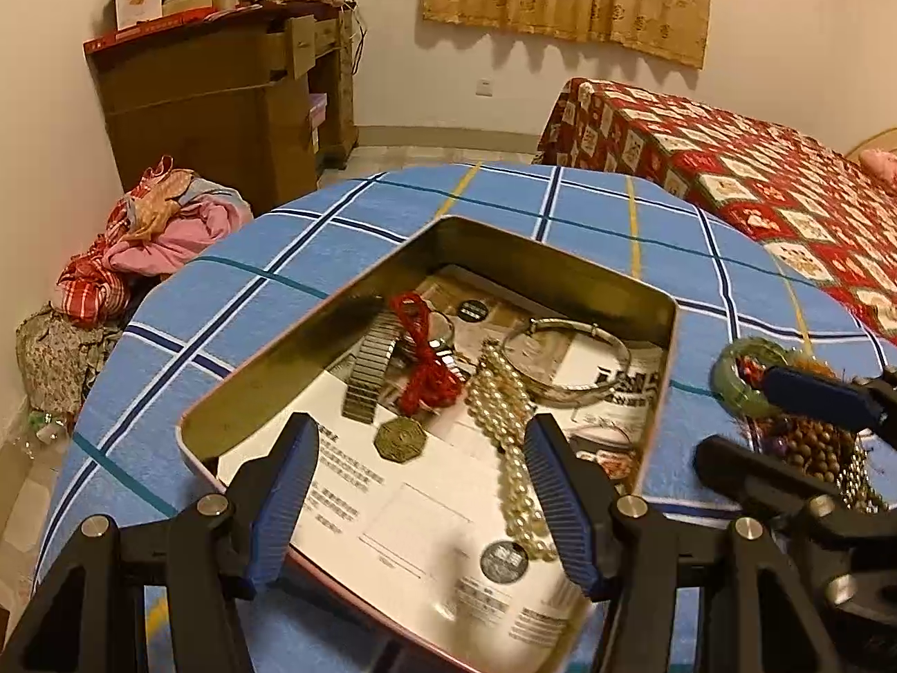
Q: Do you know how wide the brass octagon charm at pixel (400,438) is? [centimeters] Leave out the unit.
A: 2.3
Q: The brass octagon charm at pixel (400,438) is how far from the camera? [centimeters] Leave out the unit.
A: 18.3
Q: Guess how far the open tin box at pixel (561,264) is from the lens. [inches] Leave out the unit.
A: 8.9
